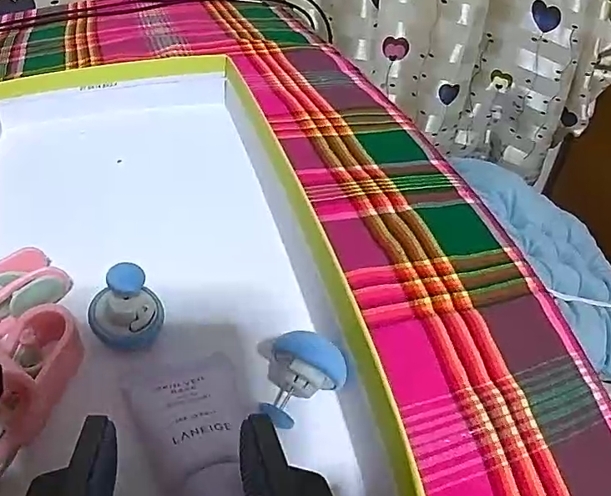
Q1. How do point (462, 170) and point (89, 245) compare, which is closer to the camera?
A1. Point (89, 245).

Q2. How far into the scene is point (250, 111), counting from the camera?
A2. 26.2 cm.

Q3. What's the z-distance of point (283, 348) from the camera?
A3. 16.1 cm.

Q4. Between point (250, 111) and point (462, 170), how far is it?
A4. 58.9 cm.

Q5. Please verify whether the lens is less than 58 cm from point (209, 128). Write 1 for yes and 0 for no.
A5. 1

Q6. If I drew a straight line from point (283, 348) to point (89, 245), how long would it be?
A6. 10.5 cm.

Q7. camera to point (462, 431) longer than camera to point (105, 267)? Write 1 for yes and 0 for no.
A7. 0

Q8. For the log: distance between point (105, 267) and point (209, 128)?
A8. 12.4 cm.

